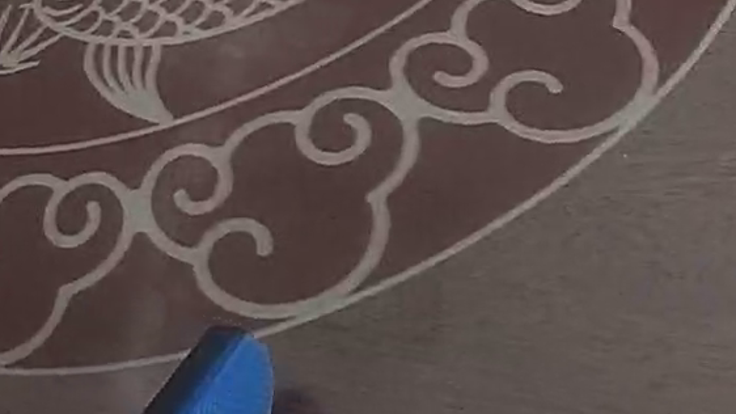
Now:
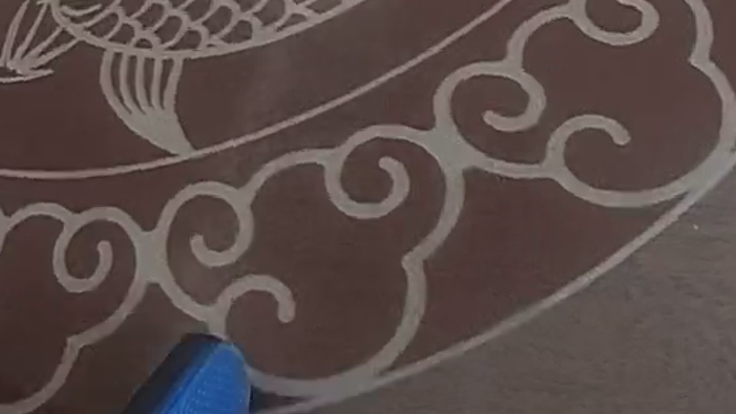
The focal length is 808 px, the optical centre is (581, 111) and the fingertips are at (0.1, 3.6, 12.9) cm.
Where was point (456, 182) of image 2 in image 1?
[412, 131]
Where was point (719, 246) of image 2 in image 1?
[646, 170]
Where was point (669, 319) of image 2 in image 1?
[605, 231]
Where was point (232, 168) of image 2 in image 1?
[210, 131]
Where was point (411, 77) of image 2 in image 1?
[368, 49]
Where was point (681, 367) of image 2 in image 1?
[618, 270]
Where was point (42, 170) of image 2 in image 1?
[31, 147]
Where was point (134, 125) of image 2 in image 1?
[117, 102]
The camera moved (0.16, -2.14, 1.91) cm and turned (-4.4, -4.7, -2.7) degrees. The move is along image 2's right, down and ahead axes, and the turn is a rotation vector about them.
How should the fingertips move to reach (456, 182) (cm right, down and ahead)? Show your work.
In image 1: (412, 131)
Lens distortion: small
Corrected for the turn = (412, 131) rotated by (4.4, 4.7, 2.7) degrees = (481, 63)
Parallax in y = 63 - 182 = -119 px
Pixels from centre = 63 - 111 = -48 px
Depth = (focal length × move down - pixels from centre × move ahead) / parallax = (808 × (-2.14) - (-48) × 1.91) / (-119) = (-1729.12 - (-91.68)) / (-119) = -1637.44 / (-119) = 13.8 cm
Right of the camera = (x - centre x) × depth / focal length = (456 - 581) × 13.8 / 808 = -2.1 cm
Down from the camera = (y - centre y) × depth / focal length = (182 - 111) × 13.8 / 808 = 1.2 cm
Offset = (right, down, depth) - fingertips = (-2.1, 1.2, 13.8) - (0.1, 3.6, 12.9) = (-2.2, -2.4, 0.9) cm
Would the fingertips close on that exact spot? no
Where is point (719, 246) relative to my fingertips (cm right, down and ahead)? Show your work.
In image 1: (646, 170)
Lens distortion: small
Corrected for the turn = (646, 170) rotated by (4.4, 4.7, 2.7) degrees = (712, 113)
Parallax in y = 113 - 246 = -133 px
Pixels from centre = 113 - 111 = 2 px
Depth = (focal length × move down - pixels from centre × move ahead) / parallax = (808 × (-2.14) - 2 × 1.91) / (-133) = (-1729.12 - 3.82) / (-133) = -1732.94 / (-133) = 13.0 cm
Right of the camera = (x - centre x) × depth / focal length = (719 - 581) × 13.0 / 808 = 2.2 cm
Down from the camera = (y - centre y) × depth / focal length = (246 - 111) × 13.0 / 808 = 2.2 cm
Offset = (right, down, depth) - fingertips = (2.2, 2.2, 13.0) - (0.1, 3.6, 12.9) = (2.1, -1.4, 0.1) cm
Would the fingertips close on that exact spot? maybe
